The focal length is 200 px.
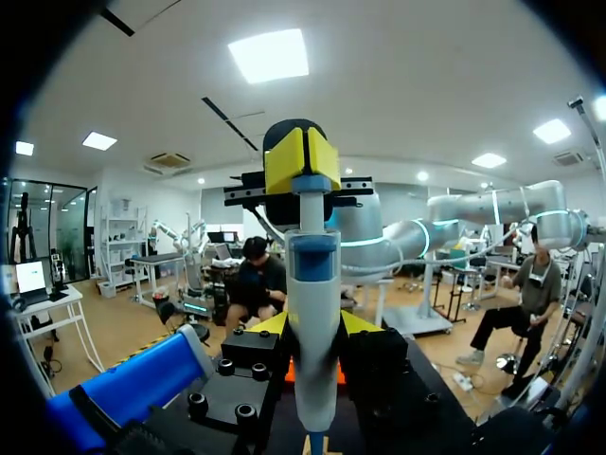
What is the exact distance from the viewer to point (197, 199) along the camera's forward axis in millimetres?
5753

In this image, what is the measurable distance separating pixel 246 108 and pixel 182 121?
36.66 inches

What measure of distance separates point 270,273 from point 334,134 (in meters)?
2.269

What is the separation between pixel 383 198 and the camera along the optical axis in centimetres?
531.1

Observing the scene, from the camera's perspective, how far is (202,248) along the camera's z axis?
278.1 cm

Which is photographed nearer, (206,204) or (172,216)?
(172,216)

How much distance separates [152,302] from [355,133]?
4.142 m

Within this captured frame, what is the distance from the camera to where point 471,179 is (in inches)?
156.48

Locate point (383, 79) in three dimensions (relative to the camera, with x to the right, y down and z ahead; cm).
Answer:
(70.1, -156.0, 143.2)

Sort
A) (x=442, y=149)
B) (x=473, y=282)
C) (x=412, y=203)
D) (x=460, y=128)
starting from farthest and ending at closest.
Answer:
1. (x=412, y=203)
2. (x=442, y=149)
3. (x=473, y=282)
4. (x=460, y=128)

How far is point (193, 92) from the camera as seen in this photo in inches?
55.69

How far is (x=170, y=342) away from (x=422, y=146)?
3.831 metres

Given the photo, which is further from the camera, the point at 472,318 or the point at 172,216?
the point at 172,216

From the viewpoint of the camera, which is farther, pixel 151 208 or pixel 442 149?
pixel 151 208

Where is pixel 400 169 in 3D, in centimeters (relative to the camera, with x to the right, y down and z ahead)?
(194.9, -152.5, 401.8)

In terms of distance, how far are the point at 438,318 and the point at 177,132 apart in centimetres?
434.0

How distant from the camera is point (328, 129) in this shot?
2.646 metres

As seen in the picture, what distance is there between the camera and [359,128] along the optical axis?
2559 mm

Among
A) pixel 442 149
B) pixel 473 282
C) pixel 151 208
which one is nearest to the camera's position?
pixel 473 282

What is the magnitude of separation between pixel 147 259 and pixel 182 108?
2240mm

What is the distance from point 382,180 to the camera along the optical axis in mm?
5059

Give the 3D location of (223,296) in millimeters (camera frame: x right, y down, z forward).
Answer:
(-1186, 785, 2423)

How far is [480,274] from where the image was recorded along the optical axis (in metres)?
2.168
